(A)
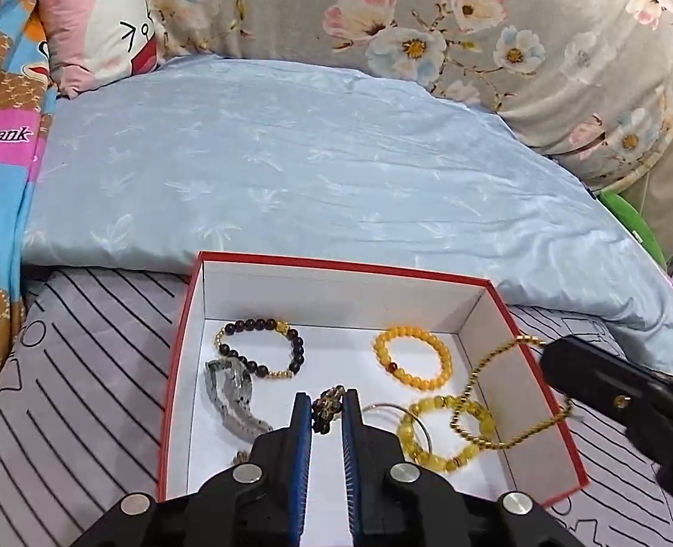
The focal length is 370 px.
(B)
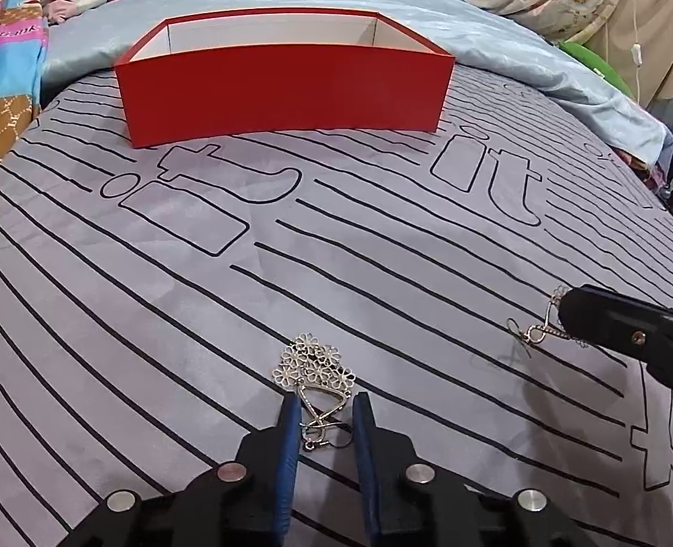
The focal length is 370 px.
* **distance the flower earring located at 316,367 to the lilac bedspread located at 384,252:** 7 centimetres.
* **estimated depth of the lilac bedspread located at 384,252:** 18 centimetres.
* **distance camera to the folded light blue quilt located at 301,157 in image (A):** 45 centimetres.
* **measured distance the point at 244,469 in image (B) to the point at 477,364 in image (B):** 11 centimetres.
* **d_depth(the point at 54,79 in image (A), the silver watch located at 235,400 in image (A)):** 26 centimetres.
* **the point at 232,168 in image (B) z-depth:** 21 centimetres.
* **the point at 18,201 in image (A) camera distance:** 24 centimetres.
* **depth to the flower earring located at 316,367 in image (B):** 14 centimetres.
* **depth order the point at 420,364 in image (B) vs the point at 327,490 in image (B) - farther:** The point at 420,364 in image (B).
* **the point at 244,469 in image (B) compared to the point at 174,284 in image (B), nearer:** The point at 244,469 in image (B).
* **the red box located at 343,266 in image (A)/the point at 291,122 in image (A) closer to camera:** The red box located at 343,266 in image (A).
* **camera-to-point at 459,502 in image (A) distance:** 6 centimetres.
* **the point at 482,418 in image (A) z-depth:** 25 centimetres.
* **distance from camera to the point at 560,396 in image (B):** 14 centimetres.
